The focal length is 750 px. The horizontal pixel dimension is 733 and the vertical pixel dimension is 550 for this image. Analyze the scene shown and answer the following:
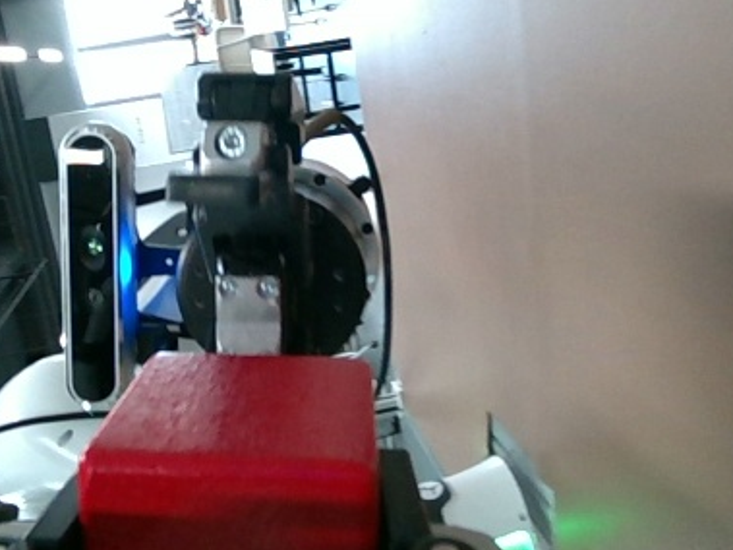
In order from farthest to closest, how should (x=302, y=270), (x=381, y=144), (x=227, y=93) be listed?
(x=381, y=144) → (x=302, y=270) → (x=227, y=93)

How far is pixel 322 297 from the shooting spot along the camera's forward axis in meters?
0.319

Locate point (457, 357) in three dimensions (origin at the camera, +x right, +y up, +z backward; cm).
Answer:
(13.3, -12.1, -114.5)

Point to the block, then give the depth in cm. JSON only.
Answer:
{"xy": [231, 514], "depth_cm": 12.4}

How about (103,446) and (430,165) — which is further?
(430,165)

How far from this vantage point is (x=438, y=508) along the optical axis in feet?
3.002

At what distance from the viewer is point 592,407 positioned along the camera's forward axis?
29.11 inches

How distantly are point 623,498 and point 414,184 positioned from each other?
604 millimetres

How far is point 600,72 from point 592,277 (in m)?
0.184

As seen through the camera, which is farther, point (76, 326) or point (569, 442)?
point (569, 442)

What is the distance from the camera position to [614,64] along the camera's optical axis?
0.579 meters

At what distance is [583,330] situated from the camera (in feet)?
2.371

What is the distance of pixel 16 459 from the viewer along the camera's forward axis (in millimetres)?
558

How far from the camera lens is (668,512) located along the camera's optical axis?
0.643 meters

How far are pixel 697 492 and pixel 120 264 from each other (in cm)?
49.0

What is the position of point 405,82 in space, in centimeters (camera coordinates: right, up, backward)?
(5.8, 29.2, -112.4)

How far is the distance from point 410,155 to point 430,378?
1.316ft

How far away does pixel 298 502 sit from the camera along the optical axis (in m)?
0.125
